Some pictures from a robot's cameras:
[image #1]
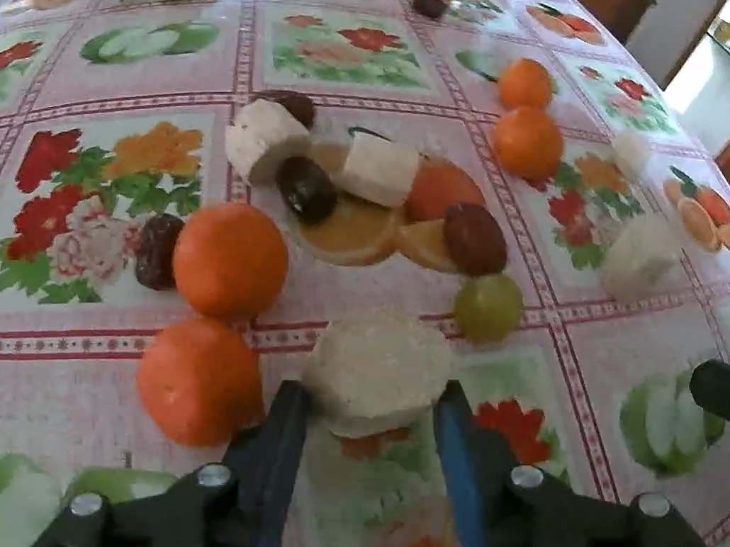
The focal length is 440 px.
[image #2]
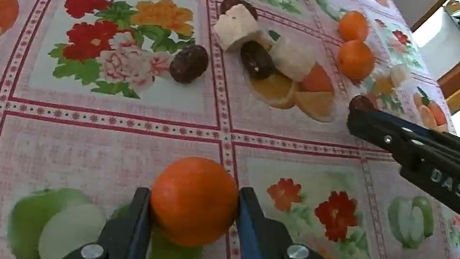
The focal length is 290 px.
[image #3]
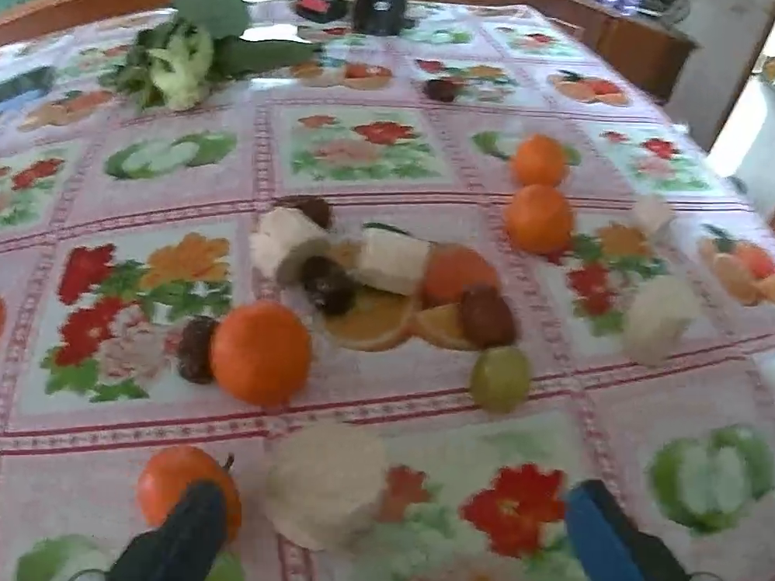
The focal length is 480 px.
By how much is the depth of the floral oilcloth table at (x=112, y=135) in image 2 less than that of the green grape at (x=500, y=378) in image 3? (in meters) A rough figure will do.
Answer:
0.03 meters
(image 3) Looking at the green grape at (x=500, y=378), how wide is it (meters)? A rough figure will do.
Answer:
About 0.02 meters
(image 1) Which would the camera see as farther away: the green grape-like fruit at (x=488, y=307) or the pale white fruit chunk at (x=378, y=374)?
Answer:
The green grape-like fruit
